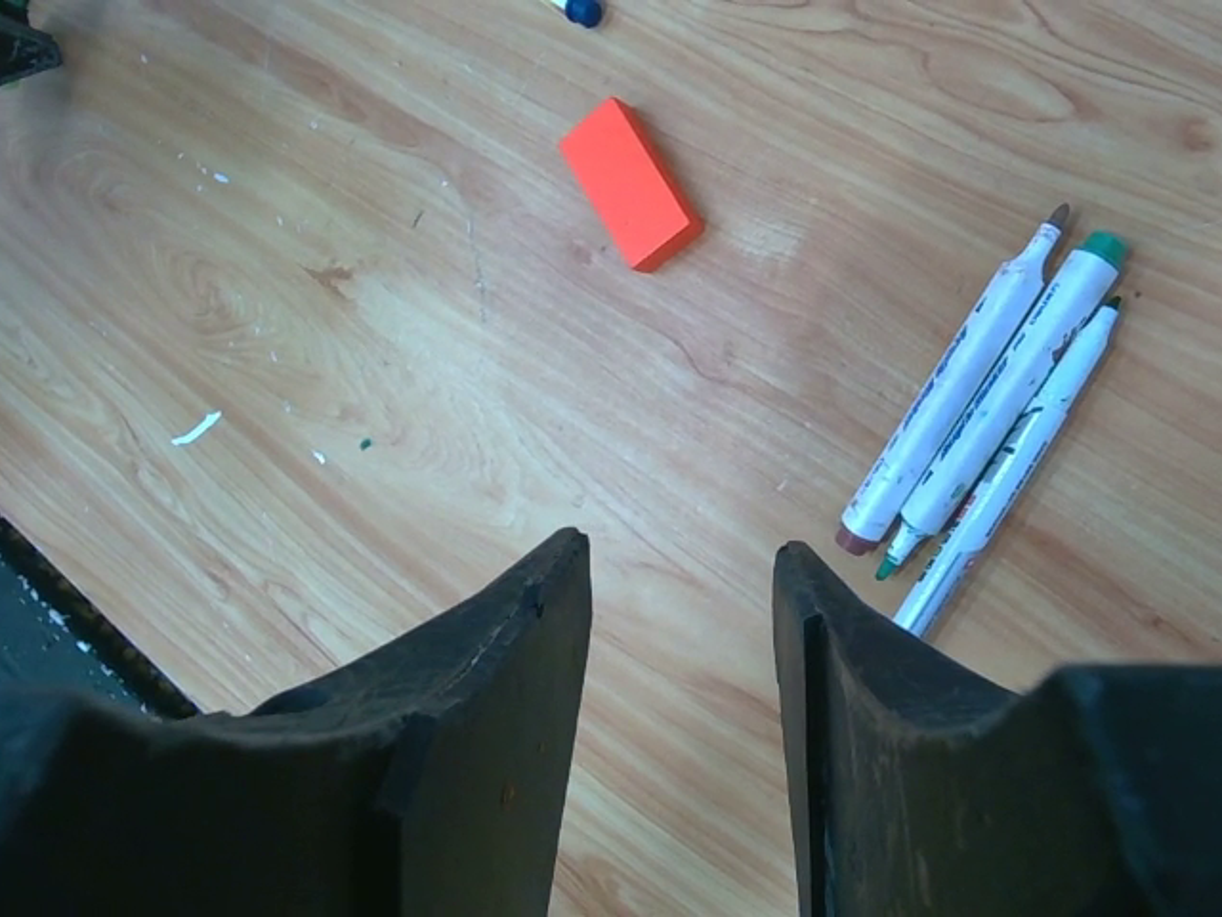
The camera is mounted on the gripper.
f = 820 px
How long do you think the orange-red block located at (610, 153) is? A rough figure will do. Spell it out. Five centimetres
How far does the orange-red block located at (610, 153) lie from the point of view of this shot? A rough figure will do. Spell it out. Twenty-six centimetres
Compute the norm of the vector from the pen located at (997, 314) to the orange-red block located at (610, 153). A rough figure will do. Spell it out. Thirteen centimetres
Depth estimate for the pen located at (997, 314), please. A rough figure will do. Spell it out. Twenty-two centimetres
